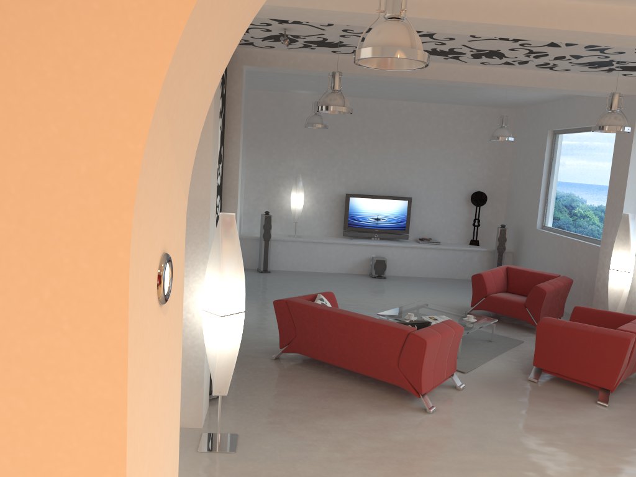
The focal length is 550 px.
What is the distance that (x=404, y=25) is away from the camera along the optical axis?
2667 mm

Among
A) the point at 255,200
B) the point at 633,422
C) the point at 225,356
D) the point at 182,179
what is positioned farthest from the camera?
the point at 255,200

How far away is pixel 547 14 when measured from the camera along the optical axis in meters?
4.17

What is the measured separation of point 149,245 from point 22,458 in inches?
15.4

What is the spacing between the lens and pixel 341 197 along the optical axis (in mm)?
11396

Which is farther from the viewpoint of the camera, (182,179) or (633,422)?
(633,422)

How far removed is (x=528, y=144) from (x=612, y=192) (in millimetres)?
3338

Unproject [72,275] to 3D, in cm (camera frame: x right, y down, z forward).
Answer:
(-37, 6, 84)

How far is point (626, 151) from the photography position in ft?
24.1

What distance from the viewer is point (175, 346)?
128 cm

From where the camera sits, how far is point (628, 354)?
5360 millimetres

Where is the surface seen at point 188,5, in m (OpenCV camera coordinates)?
(-0.19, -0.34, 0.79)

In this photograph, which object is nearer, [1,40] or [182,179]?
[1,40]

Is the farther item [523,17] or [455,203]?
[455,203]

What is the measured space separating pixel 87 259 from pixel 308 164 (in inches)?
415

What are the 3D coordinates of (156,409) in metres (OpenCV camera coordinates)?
(-0.32, 0.34, 1.11)

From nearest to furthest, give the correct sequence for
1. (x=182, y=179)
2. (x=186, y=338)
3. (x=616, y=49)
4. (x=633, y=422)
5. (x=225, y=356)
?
(x=182, y=179), (x=225, y=356), (x=186, y=338), (x=633, y=422), (x=616, y=49)

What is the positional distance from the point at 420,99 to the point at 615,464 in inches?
311

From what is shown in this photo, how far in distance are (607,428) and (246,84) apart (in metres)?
7.91

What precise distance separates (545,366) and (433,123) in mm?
6563

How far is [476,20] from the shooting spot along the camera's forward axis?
13.6 feet

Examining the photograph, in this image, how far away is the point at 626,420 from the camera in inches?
201

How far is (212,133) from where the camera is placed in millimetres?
4129
